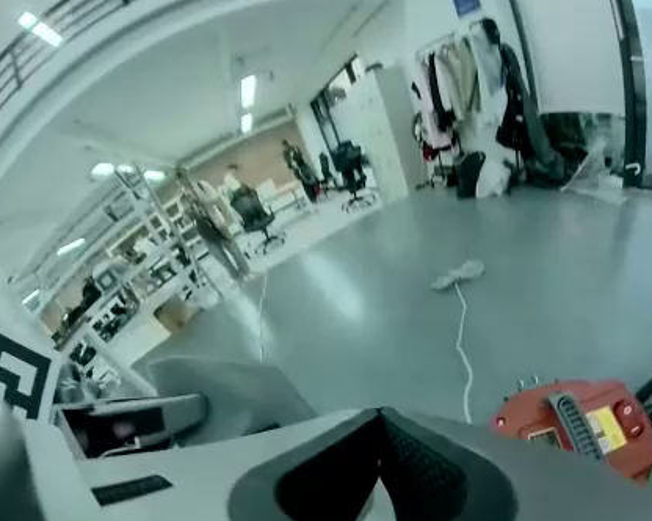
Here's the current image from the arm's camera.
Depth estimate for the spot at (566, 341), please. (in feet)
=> 1.8ft.
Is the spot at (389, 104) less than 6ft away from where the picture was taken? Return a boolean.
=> False
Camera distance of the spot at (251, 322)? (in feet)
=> 5.5ft.
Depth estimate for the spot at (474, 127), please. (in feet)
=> 6.5ft.
